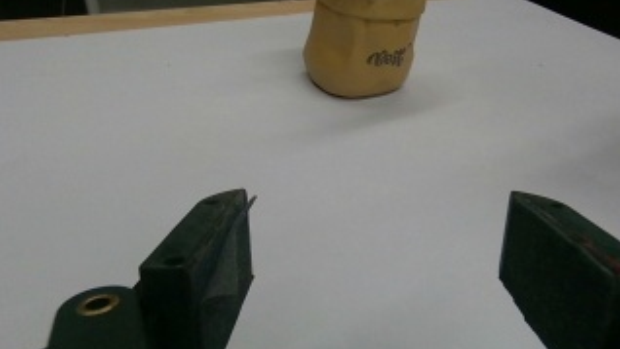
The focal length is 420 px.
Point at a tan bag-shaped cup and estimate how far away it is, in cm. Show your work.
Position in the image: (361, 30)
Endpoints: (312, 20), (411, 41)
Apparent size = √((411 − 312)² + (41 − 20)²) = 101 px
Actual size ≈ 7.4 cm
Distance = focal length × actual size / apparent size = 420 × 7.4 / 101 = 30.8 cm
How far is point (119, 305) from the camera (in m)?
0.069
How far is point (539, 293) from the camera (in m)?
0.084
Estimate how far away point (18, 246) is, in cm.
18.4
